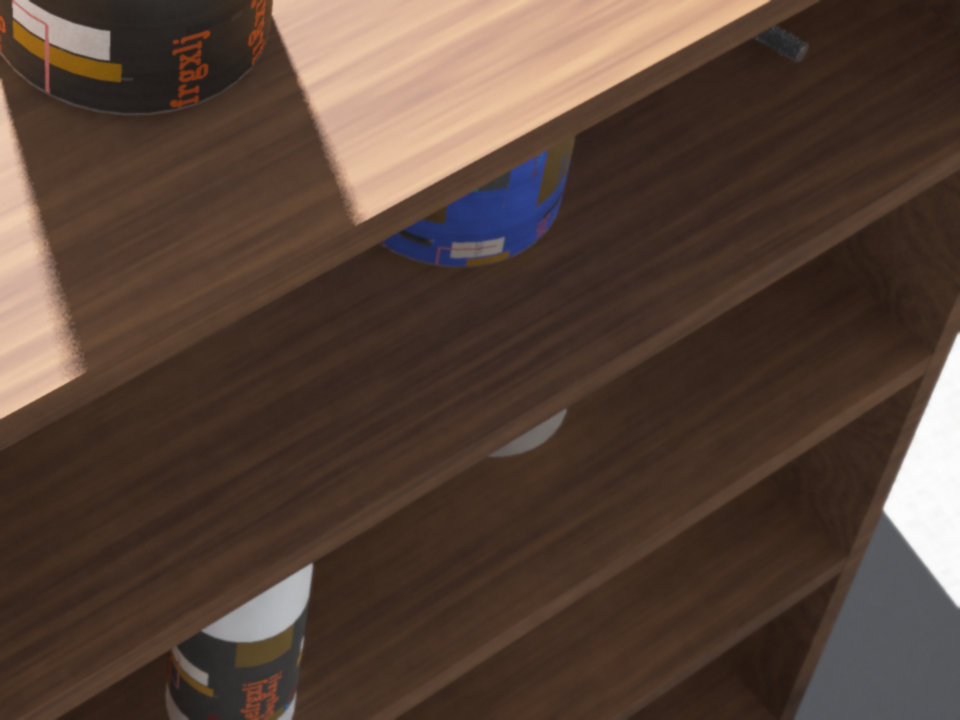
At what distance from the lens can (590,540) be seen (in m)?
0.99

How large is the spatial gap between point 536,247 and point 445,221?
1.73 inches

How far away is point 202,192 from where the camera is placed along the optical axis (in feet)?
2.25

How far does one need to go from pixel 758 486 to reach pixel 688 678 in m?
0.15

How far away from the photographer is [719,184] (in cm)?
90.4

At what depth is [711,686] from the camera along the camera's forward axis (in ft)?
4.26

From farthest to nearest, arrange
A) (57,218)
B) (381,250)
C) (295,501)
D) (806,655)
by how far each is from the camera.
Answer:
(806,655) > (381,250) > (295,501) > (57,218)

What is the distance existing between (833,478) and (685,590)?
79 millimetres

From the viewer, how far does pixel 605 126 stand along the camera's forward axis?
0.91m

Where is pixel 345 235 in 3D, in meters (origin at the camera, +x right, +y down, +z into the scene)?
(-0.034, -0.031, 0.687)

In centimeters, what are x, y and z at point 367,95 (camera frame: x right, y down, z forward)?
(-2.9, -6.9, 71.4)

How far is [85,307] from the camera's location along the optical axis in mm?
661

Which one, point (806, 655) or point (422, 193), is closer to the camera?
point (422, 193)

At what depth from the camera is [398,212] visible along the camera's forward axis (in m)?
0.70

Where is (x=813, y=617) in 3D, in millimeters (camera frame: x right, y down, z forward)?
(149, 115, 1221)

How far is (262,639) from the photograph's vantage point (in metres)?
0.86

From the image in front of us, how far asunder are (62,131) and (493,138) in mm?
111

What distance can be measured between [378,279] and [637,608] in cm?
32.6

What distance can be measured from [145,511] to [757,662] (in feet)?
1.77

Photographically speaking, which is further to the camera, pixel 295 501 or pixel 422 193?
pixel 295 501

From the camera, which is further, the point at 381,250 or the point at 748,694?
the point at 748,694

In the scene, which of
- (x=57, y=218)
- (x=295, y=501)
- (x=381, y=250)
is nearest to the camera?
(x=57, y=218)

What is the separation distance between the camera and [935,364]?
1.07 meters
